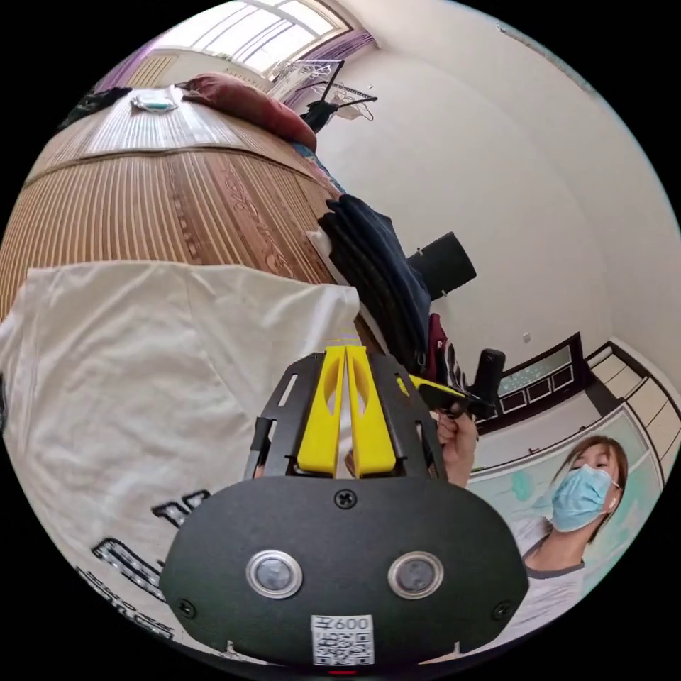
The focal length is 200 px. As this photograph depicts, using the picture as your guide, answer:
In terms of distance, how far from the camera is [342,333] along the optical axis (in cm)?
34.1

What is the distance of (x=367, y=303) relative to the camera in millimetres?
406

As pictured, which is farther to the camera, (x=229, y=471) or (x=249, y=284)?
(x=249, y=284)

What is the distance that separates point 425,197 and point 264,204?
2853 millimetres

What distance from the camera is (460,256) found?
1.783m

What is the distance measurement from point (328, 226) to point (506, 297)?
2.953 meters

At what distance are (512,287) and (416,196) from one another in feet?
5.991

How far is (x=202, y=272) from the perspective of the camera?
21.3cm

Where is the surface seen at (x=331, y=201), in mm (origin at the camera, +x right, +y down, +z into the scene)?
(-26, -300, 346)

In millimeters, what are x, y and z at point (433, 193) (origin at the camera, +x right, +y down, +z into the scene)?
(1209, -2115, 2087)

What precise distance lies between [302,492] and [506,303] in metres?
3.204

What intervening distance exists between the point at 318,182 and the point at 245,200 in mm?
464

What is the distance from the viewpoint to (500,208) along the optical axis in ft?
5.862

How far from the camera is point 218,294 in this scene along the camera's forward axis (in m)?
0.224

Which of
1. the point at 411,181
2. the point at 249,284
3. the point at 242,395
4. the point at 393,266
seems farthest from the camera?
the point at 411,181

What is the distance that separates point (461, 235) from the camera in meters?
2.165

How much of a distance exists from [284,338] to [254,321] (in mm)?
48

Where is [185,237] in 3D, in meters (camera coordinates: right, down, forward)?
(-0.225, -0.156, 0.203)

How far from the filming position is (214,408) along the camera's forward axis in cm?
17.0

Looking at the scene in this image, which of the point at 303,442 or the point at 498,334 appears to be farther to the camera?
the point at 498,334

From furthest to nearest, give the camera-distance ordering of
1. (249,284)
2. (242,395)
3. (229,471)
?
(249,284)
(242,395)
(229,471)

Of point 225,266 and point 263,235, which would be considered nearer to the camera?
point 225,266

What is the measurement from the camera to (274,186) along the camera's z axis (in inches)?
14.18
